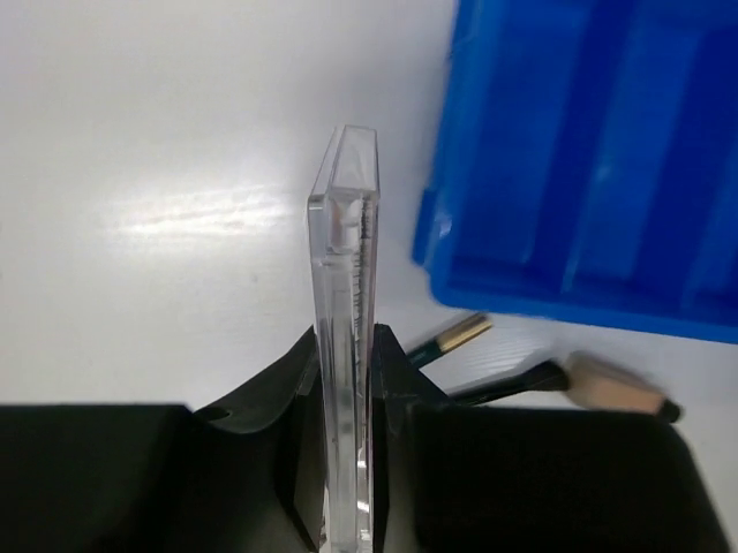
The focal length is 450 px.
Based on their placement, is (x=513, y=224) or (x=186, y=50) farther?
(x=513, y=224)

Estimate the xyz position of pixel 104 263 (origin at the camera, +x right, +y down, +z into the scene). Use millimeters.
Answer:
(-177, -12, 301)

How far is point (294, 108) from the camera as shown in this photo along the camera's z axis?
28.8 cm

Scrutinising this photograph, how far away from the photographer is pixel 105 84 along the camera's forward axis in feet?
0.901

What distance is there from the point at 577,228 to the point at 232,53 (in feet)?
0.781

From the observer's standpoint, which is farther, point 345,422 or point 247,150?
point 247,150

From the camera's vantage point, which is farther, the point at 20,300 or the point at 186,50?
the point at 20,300

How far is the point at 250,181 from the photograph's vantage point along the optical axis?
0.297 meters

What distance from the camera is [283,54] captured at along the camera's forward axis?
280mm

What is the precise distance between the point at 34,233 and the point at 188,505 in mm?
327

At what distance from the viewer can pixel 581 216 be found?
27.6 centimetres

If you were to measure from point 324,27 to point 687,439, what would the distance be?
0.433 metres

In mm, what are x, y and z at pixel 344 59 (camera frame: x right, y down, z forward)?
(-16, -140, 284)

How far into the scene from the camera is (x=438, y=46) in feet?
0.942

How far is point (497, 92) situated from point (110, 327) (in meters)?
0.307

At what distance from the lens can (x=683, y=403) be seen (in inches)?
14.72

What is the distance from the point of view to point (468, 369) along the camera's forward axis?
34.6 centimetres
